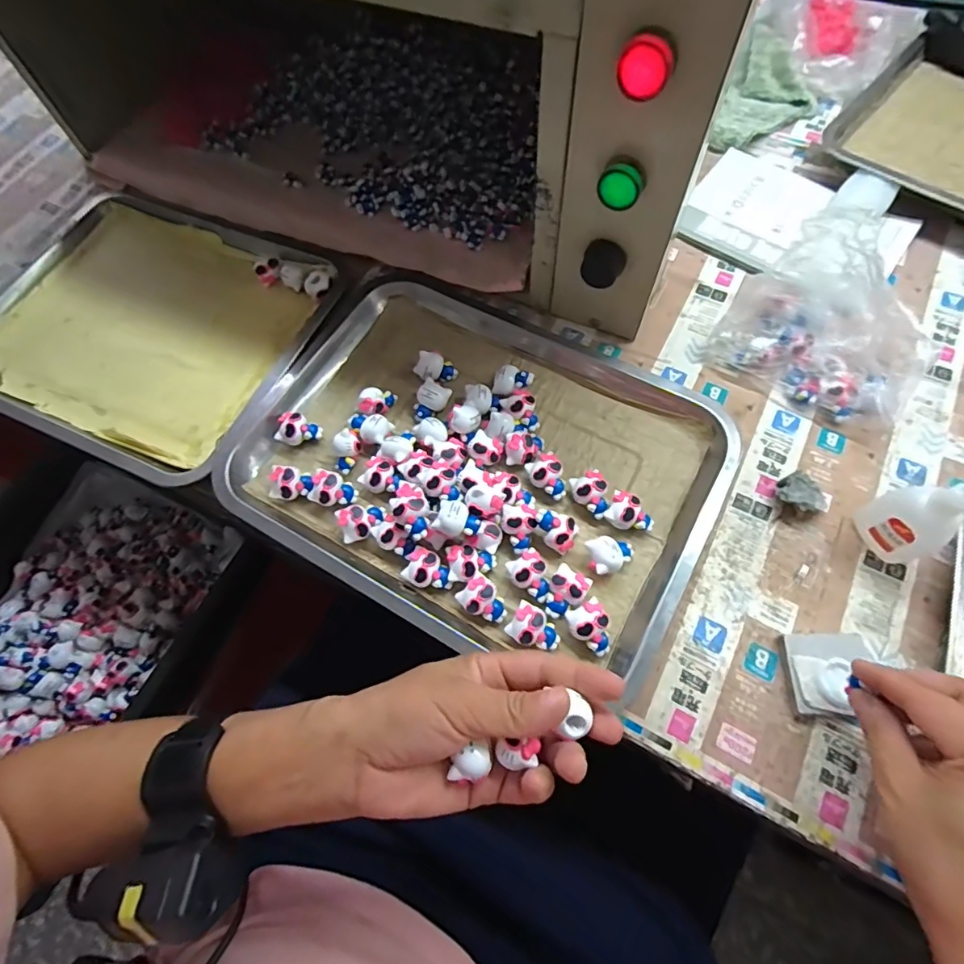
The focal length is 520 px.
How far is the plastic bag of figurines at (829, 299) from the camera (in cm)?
39.6
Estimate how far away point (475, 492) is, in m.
0.394
